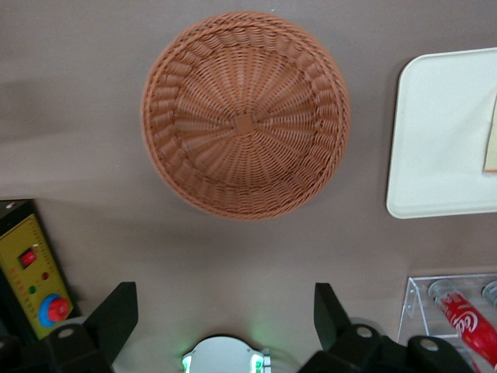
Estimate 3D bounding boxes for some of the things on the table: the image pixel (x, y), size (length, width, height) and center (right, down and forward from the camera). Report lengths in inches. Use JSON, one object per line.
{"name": "brown wicker basket", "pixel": [245, 116], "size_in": [11.1, 10.9, 2.4], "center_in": [-0.1, -3.6, 17.6]}

